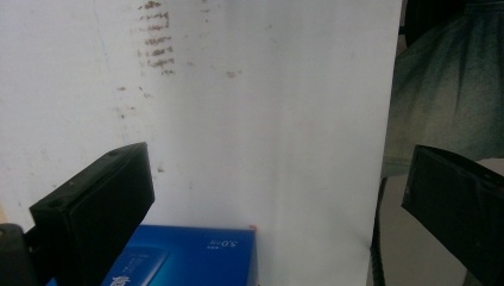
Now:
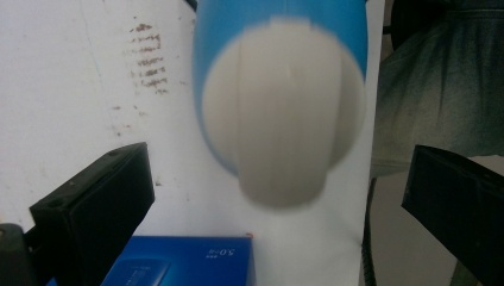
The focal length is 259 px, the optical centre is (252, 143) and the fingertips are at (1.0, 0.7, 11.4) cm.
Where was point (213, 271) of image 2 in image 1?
[213, 262]
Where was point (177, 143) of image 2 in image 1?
[182, 128]
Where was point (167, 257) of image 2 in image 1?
[166, 247]
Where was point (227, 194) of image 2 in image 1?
[231, 184]
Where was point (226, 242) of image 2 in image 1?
[228, 234]
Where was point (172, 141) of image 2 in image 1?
[177, 125]
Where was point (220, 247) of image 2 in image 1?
[222, 238]
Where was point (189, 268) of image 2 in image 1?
[189, 258]
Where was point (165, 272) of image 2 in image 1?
[164, 261]
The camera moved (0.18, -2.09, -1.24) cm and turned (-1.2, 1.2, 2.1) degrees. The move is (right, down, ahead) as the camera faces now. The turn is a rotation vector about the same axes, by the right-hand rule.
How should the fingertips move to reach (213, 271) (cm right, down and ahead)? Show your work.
Match in image 1: (213, 262)
Lens distortion: small
Corrected for the turn = (213, 262) rotated by (1.2, -1.2, -2.1) degrees = (212, 257)
Disparity in y = 257 − 271 = -14 px
Pixels from centre = 257 − 143 = 114 px
Depth = (focal length × move down − pixels from centre × move ahead) / disparity = (259 × (-2.09) − 114 × (-1.24)) / (-14) = (-541.31 − (-141.36)) / (-14) = -399.95 / (-14) = 28.6 cm
Right of the camera = (x − centre x) × depth / focal length = (213 − 252) × 28.6 / 259 = -4.3 cm
Down from the camera = (y − centre y) × depth / focal length = (271 − 143) × 28.6 / 259 = 14.1 cm
Offset = (right, down, depth) − fingertips = (-4.3, 14.1, 28.6) − (1.0, 0.7, 11.4) = (-5.3, 13.4, 17.2) cm
Would the fingertips close on that exact spot? no
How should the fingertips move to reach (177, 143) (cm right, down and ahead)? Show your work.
Match in image 1: (182, 128)
Lens distortion: small
Corrected for the turn = (182, 128) rotated by (1.2, -1.2, -2.1) degrees = (175, 125)
Disparity in y = 125 − 143 = -18 px
Pixels from centre = 125 − 143 = -18 px
Depth = (focal length × move down − pixels from centre × move ahead) / disparity = (259 × (-2.09) − (-18) × (-1.24)) / (-18) = (-541.31 − 22.32) / (-18) = -563.63 / (-18) = 31.3 cm
Right of the camera = (x − centre x) × depth / focal length = (177 − 252) × 31.3 / 259 = -9.1 cm
Down from the camera = (y − centre y) × depth / focal length = (143 − 143) × 31.3 / 259 = 0.0 cm
Offset = (right, down, depth) − fingertips = (-9.1, 0.0, 31.3) − (1.0, 0.7, 11.4) = (-10.1, -0.7, 19.9) cm
Would the fingertips close on that exact spot? no
